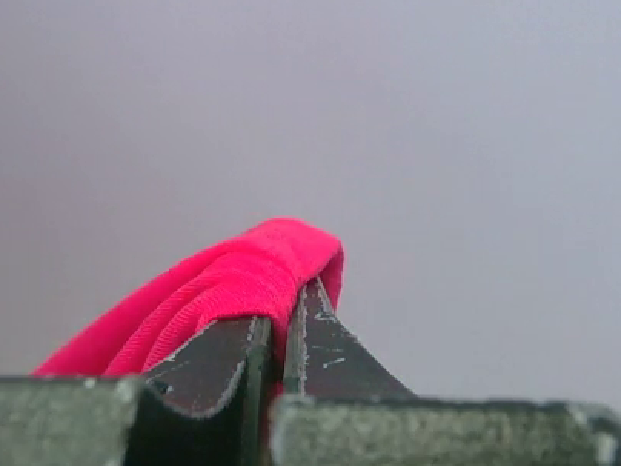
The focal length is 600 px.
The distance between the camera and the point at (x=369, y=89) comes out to 46 centimeters.
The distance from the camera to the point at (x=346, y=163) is 49 centimeters.
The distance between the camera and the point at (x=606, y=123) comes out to 45 centimeters.
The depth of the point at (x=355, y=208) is 52 centimeters.
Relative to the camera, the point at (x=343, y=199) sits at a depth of 51 centimeters.
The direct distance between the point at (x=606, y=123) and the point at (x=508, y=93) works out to 8 centimeters.
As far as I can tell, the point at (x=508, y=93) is 45 centimeters from the camera.
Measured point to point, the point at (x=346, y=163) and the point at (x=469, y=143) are 10 centimeters apart.
